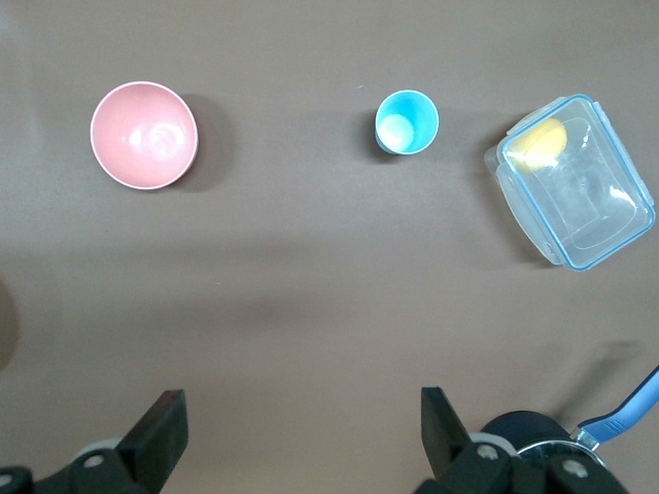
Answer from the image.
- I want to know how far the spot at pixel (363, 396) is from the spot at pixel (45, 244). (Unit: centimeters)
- About 52 centimeters.
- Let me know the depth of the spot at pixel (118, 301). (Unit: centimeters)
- About 58 centimeters.
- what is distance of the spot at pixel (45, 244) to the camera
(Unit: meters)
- About 0.57 meters.
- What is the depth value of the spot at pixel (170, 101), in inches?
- About 21 inches.
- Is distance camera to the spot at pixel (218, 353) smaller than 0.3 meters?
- No.
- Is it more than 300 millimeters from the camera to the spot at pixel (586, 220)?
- Yes.
